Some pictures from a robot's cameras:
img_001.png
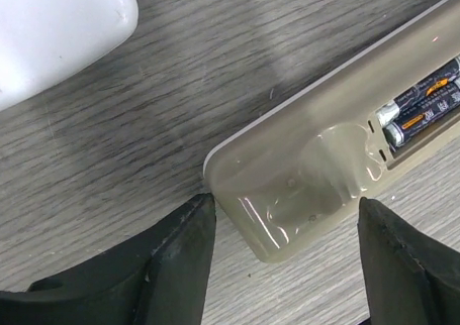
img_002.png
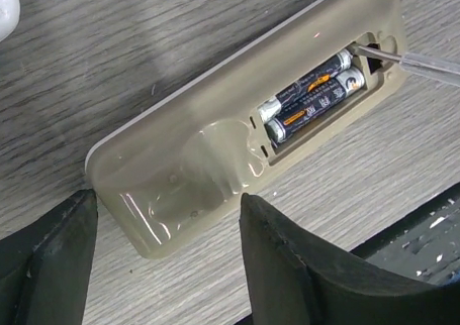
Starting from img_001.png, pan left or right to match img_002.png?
right
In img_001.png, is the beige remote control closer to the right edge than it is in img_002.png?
yes
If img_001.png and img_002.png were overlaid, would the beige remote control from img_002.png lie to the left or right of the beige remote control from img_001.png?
left
